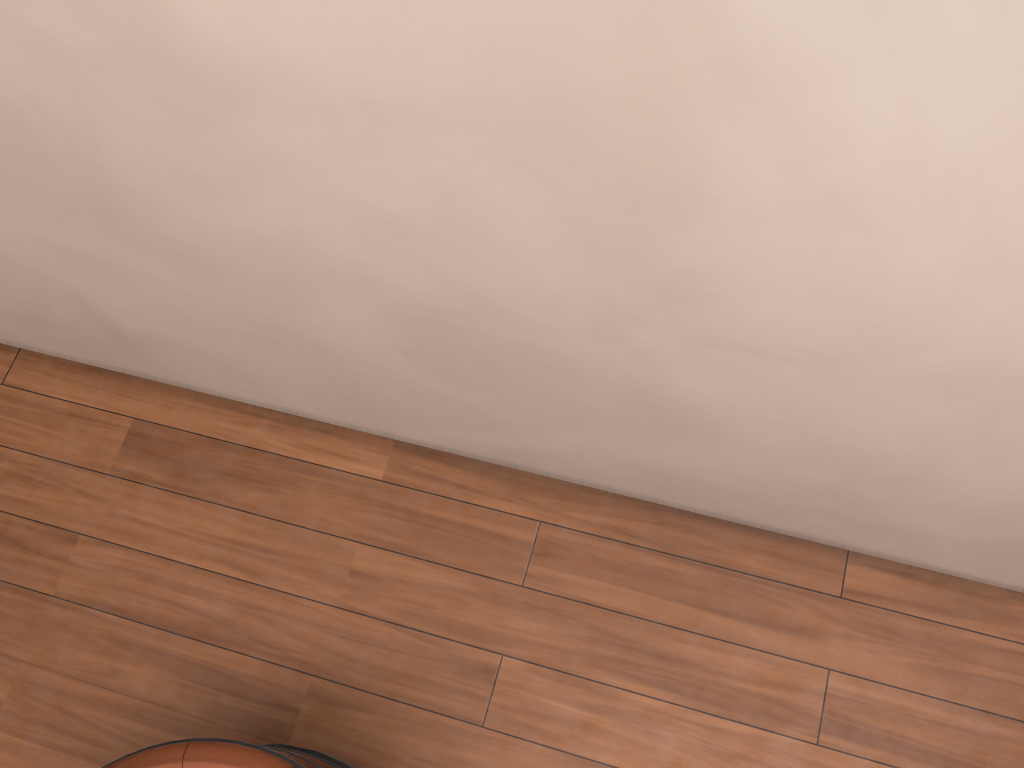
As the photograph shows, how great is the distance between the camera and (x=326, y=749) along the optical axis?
1739mm

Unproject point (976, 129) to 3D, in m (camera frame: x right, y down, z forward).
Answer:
(0.351, -0.192, 0.728)

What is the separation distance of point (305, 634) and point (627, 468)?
2.262ft

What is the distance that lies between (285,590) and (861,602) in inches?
42.40

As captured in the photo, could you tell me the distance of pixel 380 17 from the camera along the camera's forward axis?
80.3 centimetres

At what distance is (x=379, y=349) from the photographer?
1516 mm

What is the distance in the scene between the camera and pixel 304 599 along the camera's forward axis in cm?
185.2

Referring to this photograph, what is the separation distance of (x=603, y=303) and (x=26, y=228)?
91.9 cm

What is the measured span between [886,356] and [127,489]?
1532 millimetres

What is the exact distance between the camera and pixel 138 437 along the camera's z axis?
6.656 ft

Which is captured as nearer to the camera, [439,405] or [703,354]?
[703,354]

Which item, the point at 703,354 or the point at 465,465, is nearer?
the point at 703,354

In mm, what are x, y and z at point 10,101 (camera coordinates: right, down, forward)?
(-582, -328, 1118)

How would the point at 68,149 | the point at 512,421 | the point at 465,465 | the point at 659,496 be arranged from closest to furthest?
the point at 68,149, the point at 512,421, the point at 659,496, the point at 465,465

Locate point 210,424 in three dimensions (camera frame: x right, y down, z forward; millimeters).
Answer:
(-633, 85, 2023)

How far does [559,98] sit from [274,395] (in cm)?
123.3

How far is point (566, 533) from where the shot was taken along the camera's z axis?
1.848 metres

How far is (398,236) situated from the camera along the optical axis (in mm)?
1151

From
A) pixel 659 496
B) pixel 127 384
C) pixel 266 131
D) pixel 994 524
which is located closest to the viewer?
pixel 266 131

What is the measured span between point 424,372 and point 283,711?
0.716m

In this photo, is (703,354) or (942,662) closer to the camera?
(703,354)

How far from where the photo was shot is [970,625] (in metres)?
1.704

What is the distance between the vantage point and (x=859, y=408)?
48.12 inches
